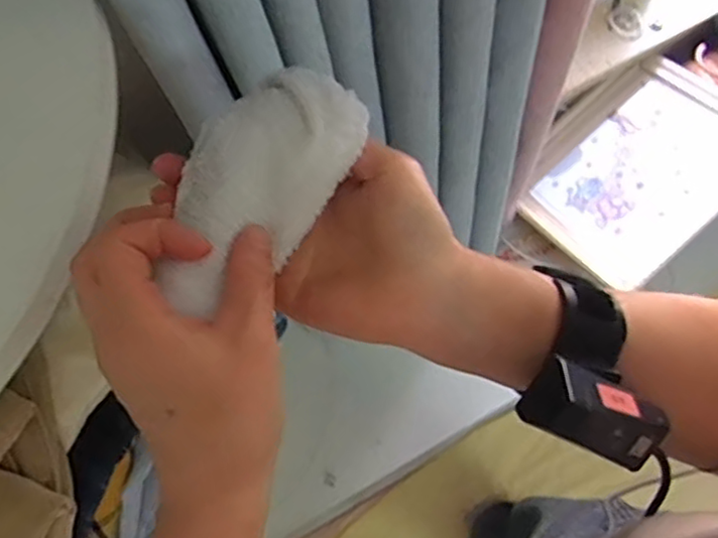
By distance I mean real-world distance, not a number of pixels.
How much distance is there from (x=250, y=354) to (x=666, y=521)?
203 mm

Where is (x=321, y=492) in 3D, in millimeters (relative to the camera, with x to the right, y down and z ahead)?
(-57, 343, 1024)

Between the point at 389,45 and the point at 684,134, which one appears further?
the point at 684,134

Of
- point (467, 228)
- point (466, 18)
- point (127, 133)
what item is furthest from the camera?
point (467, 228)

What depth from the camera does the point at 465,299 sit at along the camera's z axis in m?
0.303

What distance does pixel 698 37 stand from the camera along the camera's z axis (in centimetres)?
105.7

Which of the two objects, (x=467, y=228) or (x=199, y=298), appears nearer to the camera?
(x=199, y=298)

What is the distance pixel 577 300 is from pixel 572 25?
398 millimetres

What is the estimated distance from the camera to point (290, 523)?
1.032 metres

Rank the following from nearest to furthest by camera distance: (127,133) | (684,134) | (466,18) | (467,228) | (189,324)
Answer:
1. (189,324)
2. (466,18)
3. (127,133)
4. (467,228)
5. (684,134)

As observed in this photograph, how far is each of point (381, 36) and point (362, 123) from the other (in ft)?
0.732

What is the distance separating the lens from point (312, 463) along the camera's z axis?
3.356 ft

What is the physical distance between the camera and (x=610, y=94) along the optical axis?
1.117 metres

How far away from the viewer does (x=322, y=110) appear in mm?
307

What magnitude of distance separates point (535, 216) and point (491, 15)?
0.596 metres

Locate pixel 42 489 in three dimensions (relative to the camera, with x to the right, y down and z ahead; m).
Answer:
(-0.200, 0.140, 0.434)

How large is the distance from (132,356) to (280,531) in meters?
0.853

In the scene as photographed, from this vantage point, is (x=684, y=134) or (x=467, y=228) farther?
(x=684, y=134)

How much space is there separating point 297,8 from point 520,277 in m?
0.240

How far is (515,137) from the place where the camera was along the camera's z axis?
2.372ft

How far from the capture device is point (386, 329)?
0.306 metres

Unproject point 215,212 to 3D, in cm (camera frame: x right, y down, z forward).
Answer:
(-6.3, -2.5, 29.9)

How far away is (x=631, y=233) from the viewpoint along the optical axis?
1.006 m
